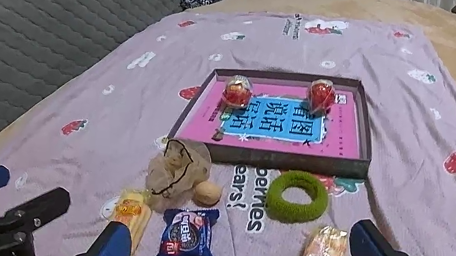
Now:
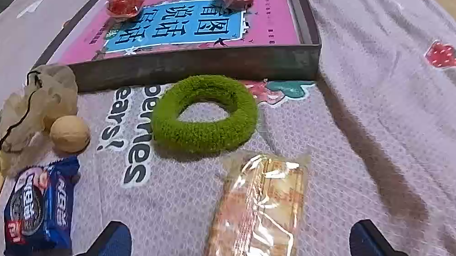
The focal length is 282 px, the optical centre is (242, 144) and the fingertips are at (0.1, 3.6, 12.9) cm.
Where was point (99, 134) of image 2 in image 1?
[227, 195]
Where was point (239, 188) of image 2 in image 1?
[316, 241]
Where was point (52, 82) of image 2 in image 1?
[198, 156]
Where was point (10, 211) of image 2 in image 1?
[168, 235]
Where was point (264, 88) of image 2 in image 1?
[332, 182]
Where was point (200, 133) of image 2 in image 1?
[297, 209]
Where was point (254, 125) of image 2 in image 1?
[325, 208]
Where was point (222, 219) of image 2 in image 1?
[307, 254]
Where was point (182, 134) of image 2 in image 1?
[286, 208]
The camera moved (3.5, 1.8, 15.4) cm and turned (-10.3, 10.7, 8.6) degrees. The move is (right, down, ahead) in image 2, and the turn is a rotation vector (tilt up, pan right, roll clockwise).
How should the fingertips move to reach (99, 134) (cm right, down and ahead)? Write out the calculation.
In image 1: (227, 195)
Lens distortion: too large to triangulate
Depth by eye: about 21.4 cm
Right of the camera: about -12.0 cm
Down from the camera: about -0.8 cm
Offset = (right, down, depth) - fingertips = (-12.0, -0.8, 21.4) - (0.1, 3.6, 12.9) = (-12.1, -4.4, 8.5) cm
Would closing now pinch that exact spot? no
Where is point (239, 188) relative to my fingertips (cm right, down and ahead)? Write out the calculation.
In image 1: (316, 241)
Lens distortion: too large to triangulate
Depth by eye: about 13.7 cm
Right of the camera = (x - centre x) * depth / focal length = (239 - 242) * 13.7 / 282 = -0.1 cm
Down from the camera = (y - centre y) * depth / focal length = (188 - 144) * 13.7 / 282 = 2.1 cm
Offset = (right, down, depth) - fingertips = (-0.1, 2.1, 13.7) - (0.1, 3.6, 12.9) = (-0.2, -1.5, 0.8) cm
Would closing now pinch that exact spot? maybe
